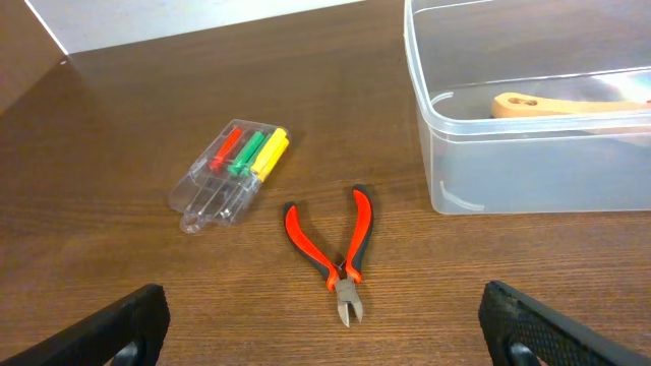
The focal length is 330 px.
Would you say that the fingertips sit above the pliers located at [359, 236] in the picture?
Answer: No
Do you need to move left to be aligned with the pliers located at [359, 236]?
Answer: No
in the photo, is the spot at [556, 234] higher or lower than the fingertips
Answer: Higher
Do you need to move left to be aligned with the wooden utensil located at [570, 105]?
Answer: No
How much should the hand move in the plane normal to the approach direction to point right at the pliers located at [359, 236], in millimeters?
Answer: Right 25 mm / down 67 mm
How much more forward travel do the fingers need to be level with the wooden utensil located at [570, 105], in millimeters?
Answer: ~203 mm
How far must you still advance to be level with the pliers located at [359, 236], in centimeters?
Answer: ~13 cm
